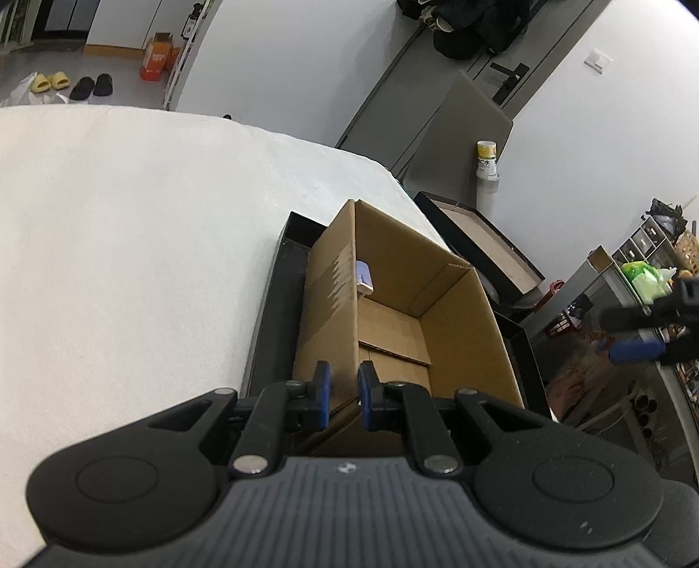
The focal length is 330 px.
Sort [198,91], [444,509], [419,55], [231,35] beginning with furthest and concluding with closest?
[419,55]
[198,91]
[231,35]
[444,509]

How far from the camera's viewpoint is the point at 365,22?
1133 millimetres

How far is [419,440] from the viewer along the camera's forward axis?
67 millimetres

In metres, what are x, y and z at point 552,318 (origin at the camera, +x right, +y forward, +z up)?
(0.459, 0.618, -0.059)

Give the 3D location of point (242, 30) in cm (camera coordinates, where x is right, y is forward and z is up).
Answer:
(-42.9, 98.3, 108.9)

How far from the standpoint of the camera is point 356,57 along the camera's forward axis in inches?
50.48

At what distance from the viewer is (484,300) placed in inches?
11.15

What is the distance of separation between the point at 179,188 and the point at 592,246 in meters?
1.057

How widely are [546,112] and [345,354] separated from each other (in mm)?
1182

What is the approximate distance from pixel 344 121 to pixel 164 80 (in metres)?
1.181

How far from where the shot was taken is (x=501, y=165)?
1.007 m

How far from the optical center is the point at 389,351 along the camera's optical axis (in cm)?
29.6

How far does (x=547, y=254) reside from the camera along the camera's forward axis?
2.977ft

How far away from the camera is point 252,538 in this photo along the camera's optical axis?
40mm

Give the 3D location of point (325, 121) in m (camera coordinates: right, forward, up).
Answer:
(-0.105, 1.554, 0.899)

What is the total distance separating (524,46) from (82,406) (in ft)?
4.965

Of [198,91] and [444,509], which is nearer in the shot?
[444,509]

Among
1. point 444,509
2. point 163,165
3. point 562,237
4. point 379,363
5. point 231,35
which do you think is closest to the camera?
point 444,509

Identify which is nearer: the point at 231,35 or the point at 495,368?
the point at 495,368

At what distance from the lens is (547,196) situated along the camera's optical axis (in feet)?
2.925

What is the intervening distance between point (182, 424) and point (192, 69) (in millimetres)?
1506

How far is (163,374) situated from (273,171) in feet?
1.170

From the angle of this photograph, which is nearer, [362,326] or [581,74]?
[362,326]
